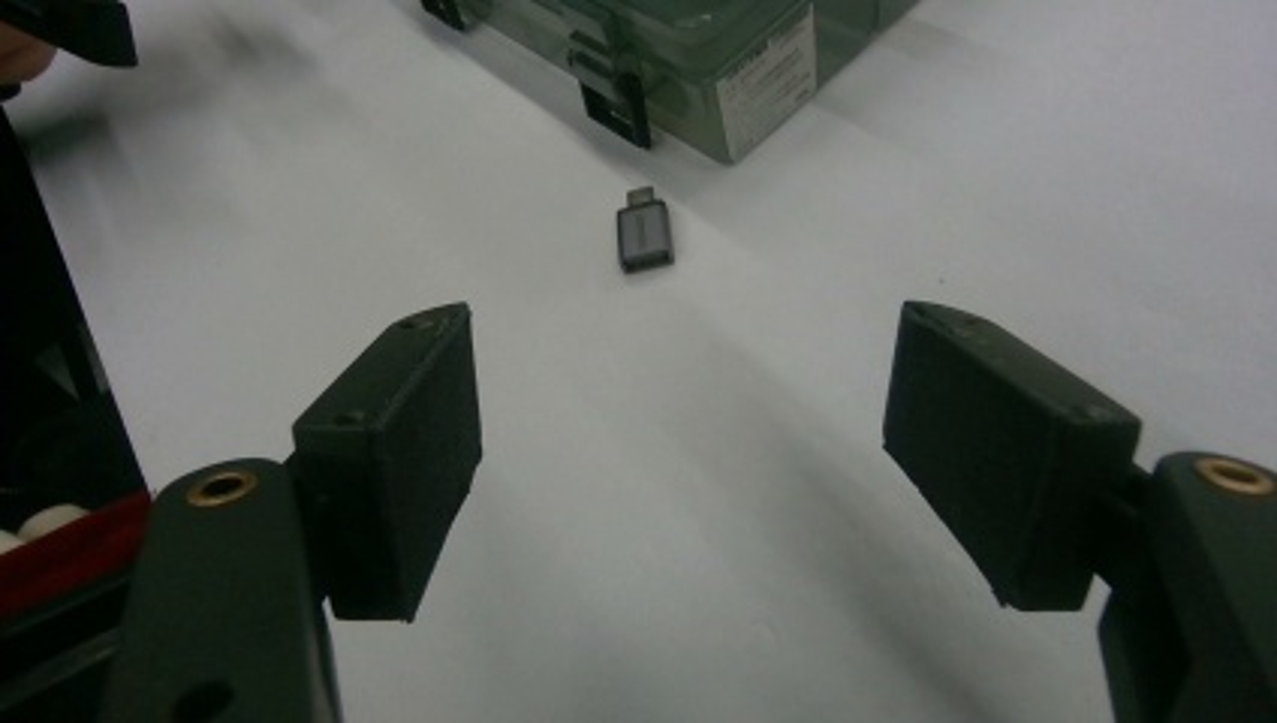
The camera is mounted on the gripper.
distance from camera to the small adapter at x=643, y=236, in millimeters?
Close to 178 millimeters.
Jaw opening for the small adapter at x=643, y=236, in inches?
My estimate is 0.6 inches.
